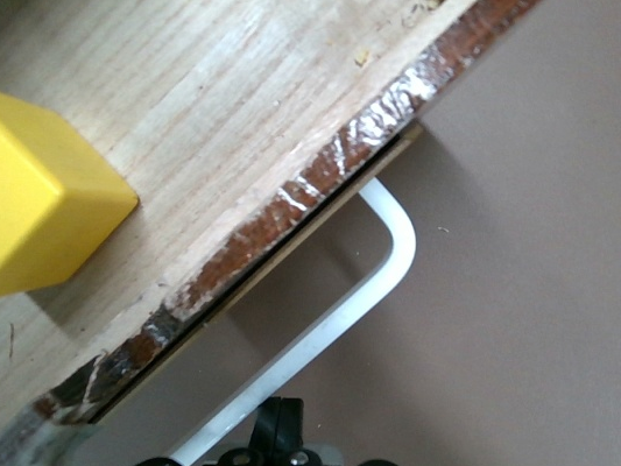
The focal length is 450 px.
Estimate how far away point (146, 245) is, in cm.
18.4
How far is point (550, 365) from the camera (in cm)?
27.9
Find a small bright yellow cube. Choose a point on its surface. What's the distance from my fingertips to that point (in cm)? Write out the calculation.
Where the fingertips would meet: pixel (279, 425), depth ≈ 16.4 cm
Small bright yellow cube: pixel (28, 199), depth ≈ 13.2 cm
Ahead = object depth - fingertip depth = 13.2 - 16.4 = -3.2 cm
Right of the fingertips ≈ -7.2 cm
Down from the fingertips ≈ -7.8 cm
Distance = √(ahead² + right² + down²) = √((-3.2)² + (-7.2)² + (-7.8)²) = 11.1 cm
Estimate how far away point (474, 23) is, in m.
0.091
